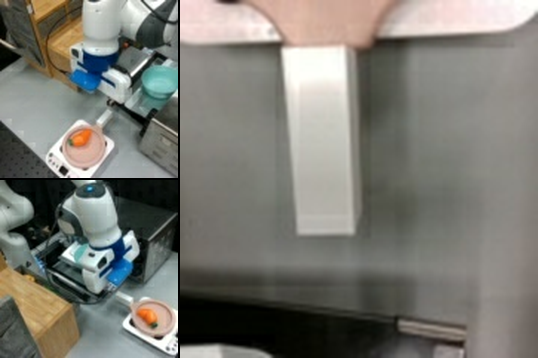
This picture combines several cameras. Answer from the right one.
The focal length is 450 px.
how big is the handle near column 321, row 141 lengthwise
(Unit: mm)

58 mm.

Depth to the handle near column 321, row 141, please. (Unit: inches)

The camera is 5.6 in from the handle near column 321, row 141.

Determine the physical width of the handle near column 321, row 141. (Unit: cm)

2.0 cm

